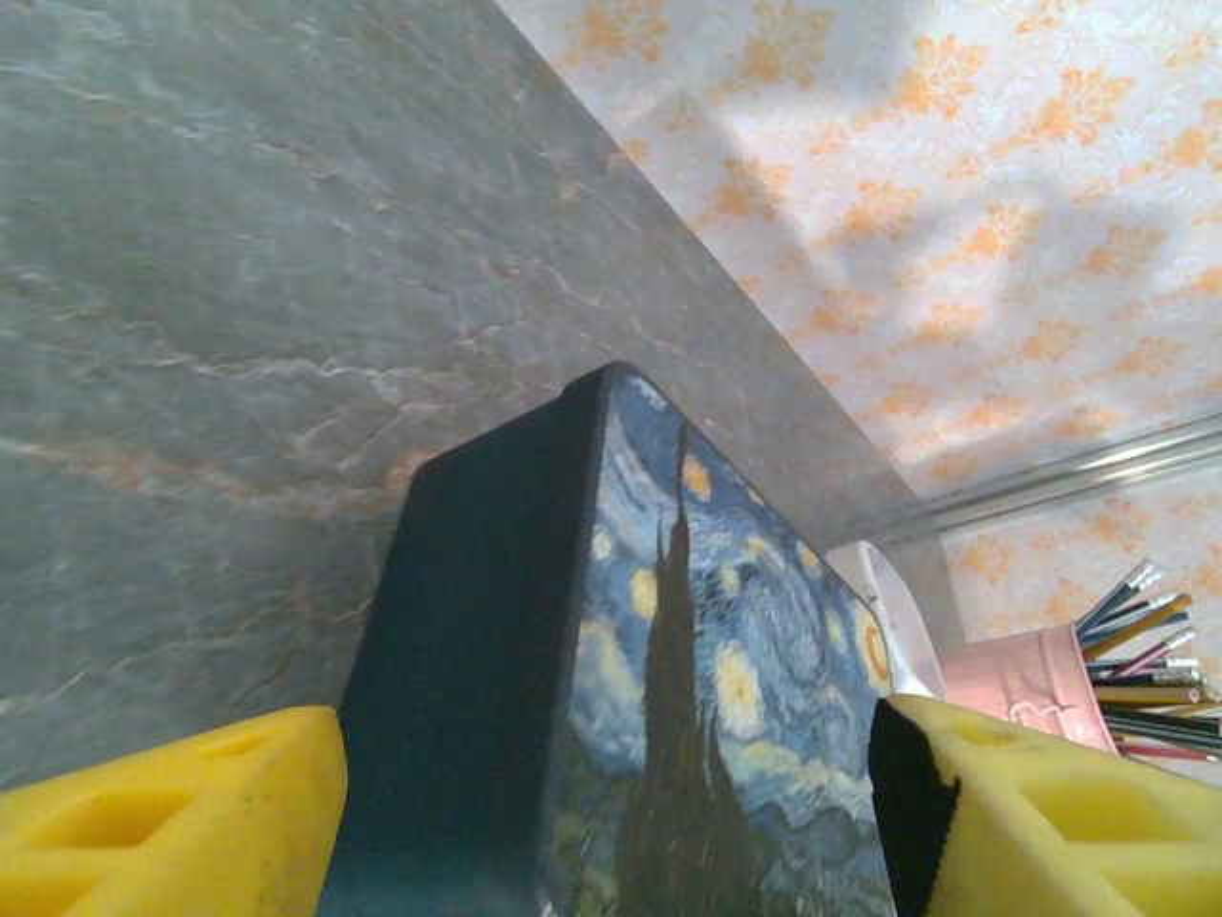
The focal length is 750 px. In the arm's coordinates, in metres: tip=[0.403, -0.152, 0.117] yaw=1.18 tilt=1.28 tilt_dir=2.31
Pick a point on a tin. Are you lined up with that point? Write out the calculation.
Tin: pixel (728, 688)
Where the gripper would land if lowered straight down: (184, 818)
Gap right in the picture ~ 0.081 m
Gap up in the picture ~ 0.031 m
Picture right, in the arm's axes = (cos(yaw), sin(yaw)) = (cos(1.18), sin(1.18)) = (0.381, 0.925)
Picture up, in the arm's axes = (-sin(yaw), cos(yaw)) = (-0.925, 0.381)
Move = gap right * picture right + gap up * picture up = 0.081 * (0.381, 0.925) + 0.031 * (-0.925, 0.381) = (0.002, 0.087) m
Goal = tip + move = (0.403, -0.152) + (0.002, 0.087) = (0.405, -0.065) m
Length of the move = sqrt(0.002**2 + 0.087**2) = 0.087 m
Lined up (within 0.02 m)? 0.087 >= 0.02, so no
